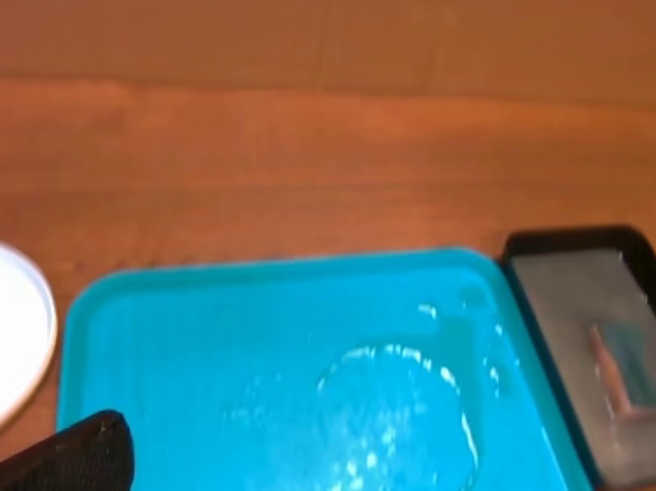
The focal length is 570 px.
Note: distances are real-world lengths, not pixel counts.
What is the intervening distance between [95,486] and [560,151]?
2.465ft

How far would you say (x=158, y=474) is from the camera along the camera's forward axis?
1.453 ft

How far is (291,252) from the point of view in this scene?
1.902 feet

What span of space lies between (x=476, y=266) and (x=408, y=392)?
0.163m

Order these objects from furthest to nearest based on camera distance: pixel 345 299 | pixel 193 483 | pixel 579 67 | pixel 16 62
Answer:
pixel 579 67 > pixel 16 62 > pixel 345 299 > pixel 193 483

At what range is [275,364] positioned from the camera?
506 millimetres

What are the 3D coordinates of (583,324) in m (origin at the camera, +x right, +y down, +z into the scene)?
(0.270, 0.084, 0.572)

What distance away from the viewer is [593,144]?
754mm

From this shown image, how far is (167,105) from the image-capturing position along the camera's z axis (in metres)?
0.674

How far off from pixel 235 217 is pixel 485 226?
27.6cm

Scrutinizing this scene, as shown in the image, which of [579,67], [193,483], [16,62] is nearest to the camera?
[193,483]

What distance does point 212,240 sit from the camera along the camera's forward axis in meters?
0.576

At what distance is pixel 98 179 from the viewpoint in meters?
0.599

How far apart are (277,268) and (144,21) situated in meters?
0.309

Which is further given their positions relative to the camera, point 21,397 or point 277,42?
point 277,42

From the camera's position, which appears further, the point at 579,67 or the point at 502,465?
the point at 579,67

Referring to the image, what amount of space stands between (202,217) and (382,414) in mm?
264

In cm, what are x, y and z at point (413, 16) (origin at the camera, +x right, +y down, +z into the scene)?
(10.3, -27.3, 66.5)

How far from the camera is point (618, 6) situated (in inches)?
27.06

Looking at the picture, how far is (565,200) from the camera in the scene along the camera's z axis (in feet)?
2.238

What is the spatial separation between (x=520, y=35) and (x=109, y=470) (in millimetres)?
741

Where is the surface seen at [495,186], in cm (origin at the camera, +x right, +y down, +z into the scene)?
(20.7, -7.3, 67.8)

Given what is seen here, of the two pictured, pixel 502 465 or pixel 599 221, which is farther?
pixel 599 221
